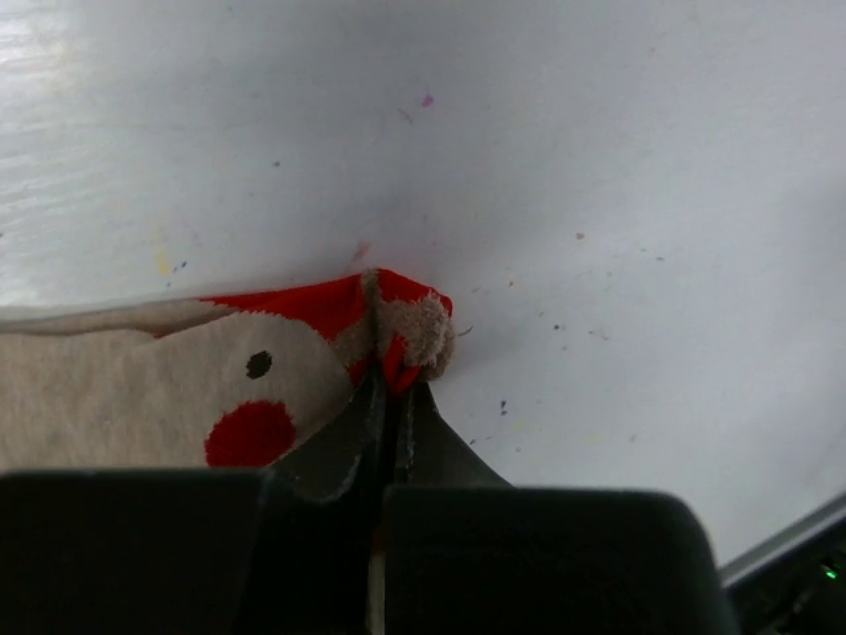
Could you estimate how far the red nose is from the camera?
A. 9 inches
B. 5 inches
B.
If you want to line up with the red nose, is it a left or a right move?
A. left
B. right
A.
